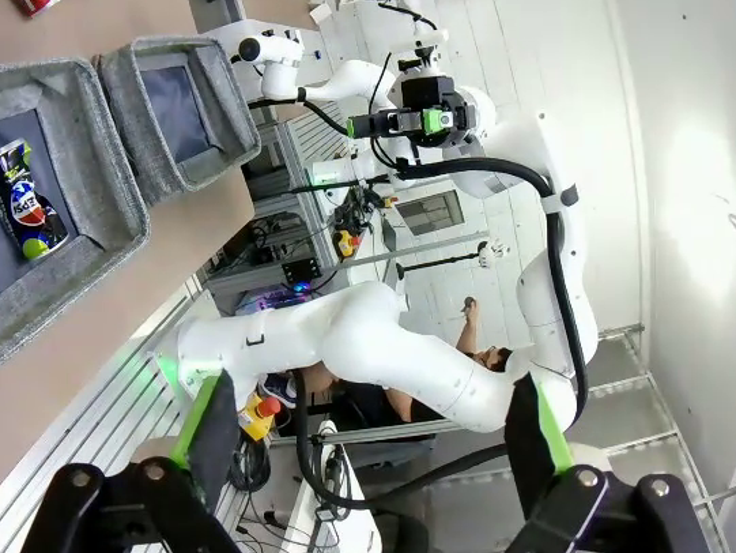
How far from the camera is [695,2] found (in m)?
1.690

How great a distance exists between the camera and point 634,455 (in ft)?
8.999

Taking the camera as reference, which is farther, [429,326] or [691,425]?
[429,326]

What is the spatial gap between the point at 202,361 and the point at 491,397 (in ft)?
1.667

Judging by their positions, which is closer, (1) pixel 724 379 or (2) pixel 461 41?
(1) pixel 724 379

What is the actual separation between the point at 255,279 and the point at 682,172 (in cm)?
238.5

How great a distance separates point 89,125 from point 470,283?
3.155 meters

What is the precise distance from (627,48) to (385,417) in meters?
2.757

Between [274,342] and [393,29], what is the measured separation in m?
2.800

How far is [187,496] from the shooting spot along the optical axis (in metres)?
0.089

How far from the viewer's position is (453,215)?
2.724 metres

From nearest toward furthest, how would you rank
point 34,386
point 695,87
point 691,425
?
point 34,386 < point 695,87 < point 691,425

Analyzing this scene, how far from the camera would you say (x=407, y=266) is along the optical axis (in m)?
3.155

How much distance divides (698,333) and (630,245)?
96.8 centimetres

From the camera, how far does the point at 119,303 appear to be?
0.545m

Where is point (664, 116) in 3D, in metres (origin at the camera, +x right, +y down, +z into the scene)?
(1.754, -0.924, 2.439)

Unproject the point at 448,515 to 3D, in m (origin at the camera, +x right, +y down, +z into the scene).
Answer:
(0.525, 1.532, 2.898)

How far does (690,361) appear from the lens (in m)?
2.629

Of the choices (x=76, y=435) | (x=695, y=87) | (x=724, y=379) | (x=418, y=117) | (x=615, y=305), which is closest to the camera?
(x=418, y=117)

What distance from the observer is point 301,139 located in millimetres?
1879

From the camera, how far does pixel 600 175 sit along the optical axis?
123.15 inches

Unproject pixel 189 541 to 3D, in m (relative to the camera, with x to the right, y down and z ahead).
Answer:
(-0.032, 0.049, 0.078)

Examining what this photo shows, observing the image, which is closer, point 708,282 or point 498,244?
point 708,282
